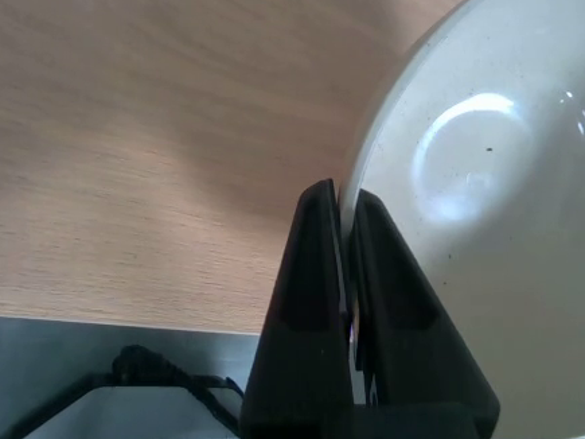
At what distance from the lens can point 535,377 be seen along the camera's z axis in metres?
0.14

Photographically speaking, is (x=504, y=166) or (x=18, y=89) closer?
(x=18, y=89)

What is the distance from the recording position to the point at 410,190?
0.478ft

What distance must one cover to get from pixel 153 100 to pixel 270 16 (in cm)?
5.2

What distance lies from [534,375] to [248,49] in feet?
0.48

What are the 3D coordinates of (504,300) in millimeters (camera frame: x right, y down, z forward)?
(78, 30, 157)

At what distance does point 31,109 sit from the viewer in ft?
0.37

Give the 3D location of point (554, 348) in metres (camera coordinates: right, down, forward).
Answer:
(0.093, 0.045, 0.150)

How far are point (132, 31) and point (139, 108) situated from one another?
0.072 feet

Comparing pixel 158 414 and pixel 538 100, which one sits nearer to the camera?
pixel 538 100

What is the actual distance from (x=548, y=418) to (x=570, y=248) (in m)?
0.06

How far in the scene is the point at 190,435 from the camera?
71.4 cm

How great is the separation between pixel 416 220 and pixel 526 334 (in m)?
0.06

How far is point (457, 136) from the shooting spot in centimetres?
14.6

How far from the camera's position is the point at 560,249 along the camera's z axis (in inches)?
6.29

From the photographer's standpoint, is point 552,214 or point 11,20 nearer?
point 11,20

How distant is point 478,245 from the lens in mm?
160

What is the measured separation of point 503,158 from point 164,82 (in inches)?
4.60

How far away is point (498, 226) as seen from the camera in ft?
0.53

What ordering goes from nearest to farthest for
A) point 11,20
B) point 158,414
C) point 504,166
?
point 11,20
point 504,166
point 158,414

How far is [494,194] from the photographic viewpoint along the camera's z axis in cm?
15.8

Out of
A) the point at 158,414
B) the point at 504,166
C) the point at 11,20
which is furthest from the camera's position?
the point at 158,414

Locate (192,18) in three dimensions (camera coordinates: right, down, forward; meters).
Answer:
(-0.030, -0.062, 0.135)
